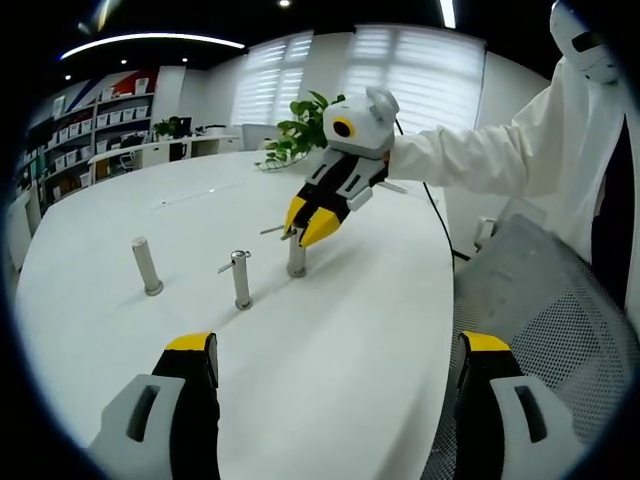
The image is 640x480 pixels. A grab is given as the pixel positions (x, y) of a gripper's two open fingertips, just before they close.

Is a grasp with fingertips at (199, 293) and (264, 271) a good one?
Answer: Yes

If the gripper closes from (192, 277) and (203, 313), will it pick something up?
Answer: No

